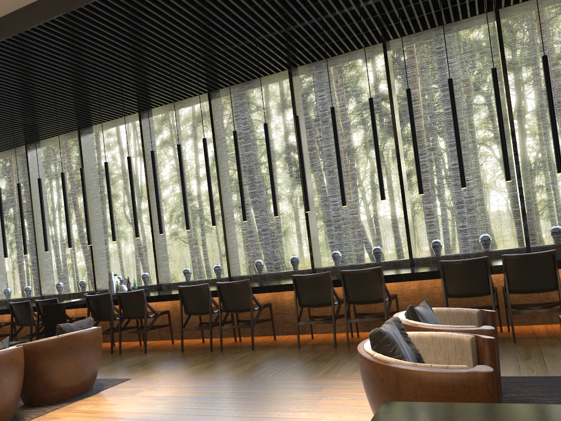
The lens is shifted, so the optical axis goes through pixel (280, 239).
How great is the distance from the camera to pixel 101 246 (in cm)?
959

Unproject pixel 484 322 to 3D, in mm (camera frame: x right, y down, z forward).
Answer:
(1365, 557, 3243)

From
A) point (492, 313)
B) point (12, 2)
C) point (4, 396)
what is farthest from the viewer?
point (12, 2)

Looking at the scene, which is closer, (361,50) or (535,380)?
(535,380)

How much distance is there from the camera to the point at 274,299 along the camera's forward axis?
21.3ft

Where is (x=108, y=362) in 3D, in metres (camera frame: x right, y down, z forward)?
(-2.13, 1.52, 6.00)

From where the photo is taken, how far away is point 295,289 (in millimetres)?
5523

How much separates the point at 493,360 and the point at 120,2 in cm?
508

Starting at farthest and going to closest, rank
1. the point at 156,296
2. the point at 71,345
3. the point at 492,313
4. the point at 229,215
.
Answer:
the point at 229,215 > the point at 156,296 > the point at 71,345 > the point at 492,313

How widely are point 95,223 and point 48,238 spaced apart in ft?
4.04

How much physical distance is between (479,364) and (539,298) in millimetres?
3236

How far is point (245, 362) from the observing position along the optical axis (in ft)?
16.6

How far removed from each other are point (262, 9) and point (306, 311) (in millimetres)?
3704

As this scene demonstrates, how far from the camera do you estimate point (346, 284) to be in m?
5.29

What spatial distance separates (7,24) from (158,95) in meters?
2.71

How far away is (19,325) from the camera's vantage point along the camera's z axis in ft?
24.5

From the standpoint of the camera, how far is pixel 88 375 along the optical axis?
4.44m

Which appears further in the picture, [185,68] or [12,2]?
[185,68]

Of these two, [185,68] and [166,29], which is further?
[185,68]

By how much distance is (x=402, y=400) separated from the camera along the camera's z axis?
194 cm

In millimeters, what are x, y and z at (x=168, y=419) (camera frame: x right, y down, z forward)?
(-799, 1285, 3458)

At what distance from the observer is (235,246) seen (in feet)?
26.7

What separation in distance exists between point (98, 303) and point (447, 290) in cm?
460
